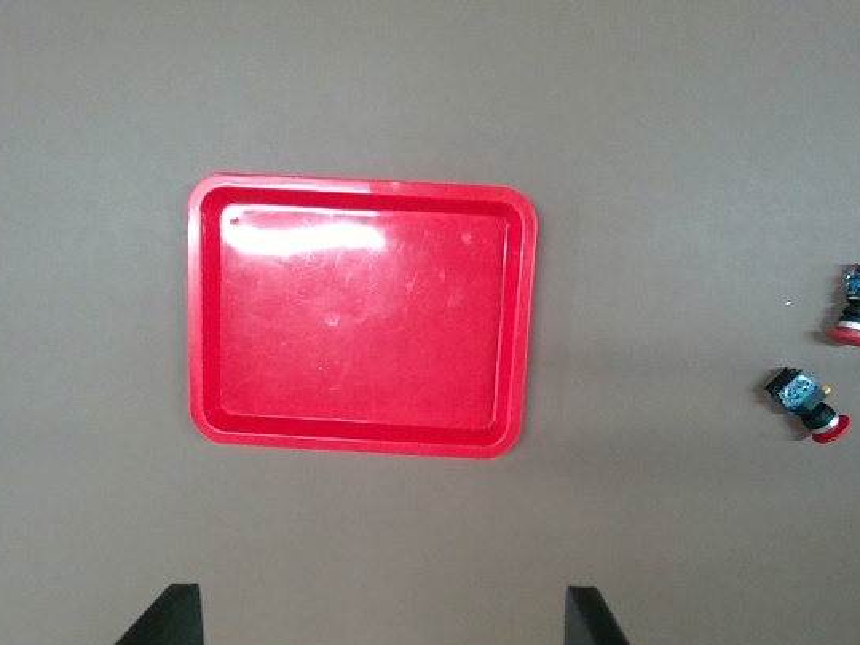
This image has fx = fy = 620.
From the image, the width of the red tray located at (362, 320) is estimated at 33.6 centimeters.
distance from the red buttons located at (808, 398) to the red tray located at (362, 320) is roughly 45.4 centimeters
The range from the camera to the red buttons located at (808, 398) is 61.4 centimeters.
